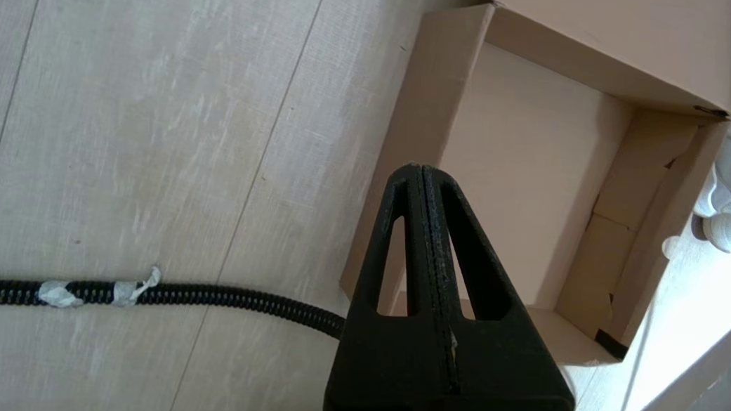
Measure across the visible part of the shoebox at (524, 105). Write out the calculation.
Actual size ~ 34.3 cm
Opposite edges: (407, 68), (710, 164)
Apparent size = sqrt((710 - 407)**2 + (164 - 68)**2) = 318 px
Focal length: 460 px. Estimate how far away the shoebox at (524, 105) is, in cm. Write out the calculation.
Distance from the camera = focal length * actual size / apparent size = 460 * 34.3 / 318 = 49.6 cm
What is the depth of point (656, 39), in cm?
42.5
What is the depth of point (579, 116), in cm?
54.8
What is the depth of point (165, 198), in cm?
42.4
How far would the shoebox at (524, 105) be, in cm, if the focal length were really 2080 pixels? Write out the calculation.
Distance from the camera = focal length * actual size / apparent size = 2080 * 34.3 / 318 = 224.4 cm
